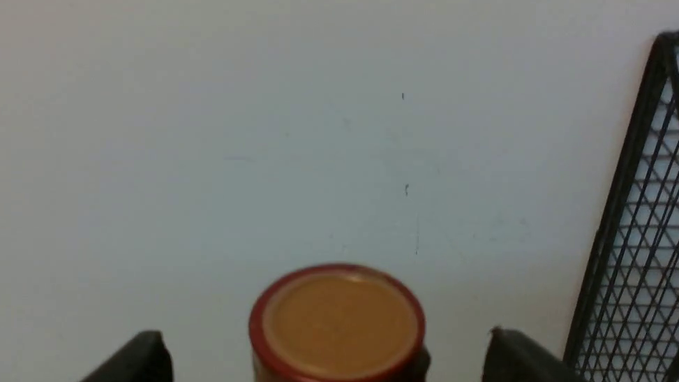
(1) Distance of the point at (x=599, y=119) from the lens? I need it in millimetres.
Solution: Its depth is about 274 millimetres.
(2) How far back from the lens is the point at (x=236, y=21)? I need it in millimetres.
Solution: The camera is 254 millimetres from the point at (x=236, y=21).
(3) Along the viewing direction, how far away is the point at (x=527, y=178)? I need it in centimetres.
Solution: 29.0 centimetres.
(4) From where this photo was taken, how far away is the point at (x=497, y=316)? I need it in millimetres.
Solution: The point at (x=497, y=316) sits about 341 millimetres away.
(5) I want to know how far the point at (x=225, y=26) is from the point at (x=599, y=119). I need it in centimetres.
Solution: Around 16.1 centimetres.
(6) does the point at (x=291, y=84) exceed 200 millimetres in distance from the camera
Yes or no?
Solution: yes
